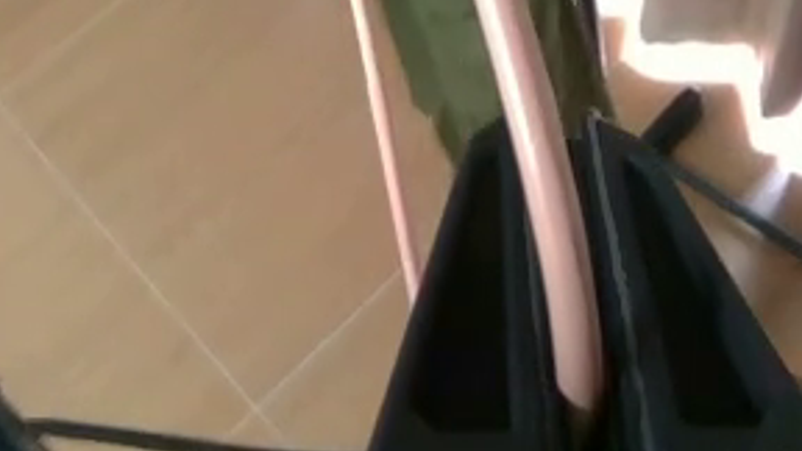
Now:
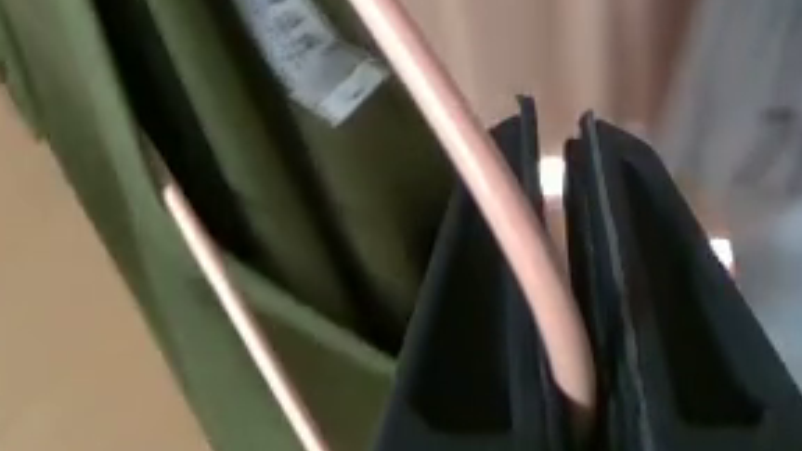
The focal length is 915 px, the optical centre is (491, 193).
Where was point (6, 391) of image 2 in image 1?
[180, 204]
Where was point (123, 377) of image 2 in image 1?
[285, 204]
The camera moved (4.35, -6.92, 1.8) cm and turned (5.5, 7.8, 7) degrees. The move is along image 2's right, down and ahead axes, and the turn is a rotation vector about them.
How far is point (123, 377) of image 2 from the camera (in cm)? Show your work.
Match in image 1: (285, 204)
Lens distortion: small
Corrected for the turn = (285, 204) rotated by (-5.5, -7.8, -7) degrees = (156, 329)
Shift in y = 329 - 377 = -48 px
Pixels from centre = 329 - 193 = 136 px
Depth = (focal length * move down - pixels from centre * move ahead) / shift = (915 * (-6.92) - 136 * 1.8) / (-48) = (-6331.8 - 244.8) / (-48) = -6576.6 / (-48) = 137.0 cm
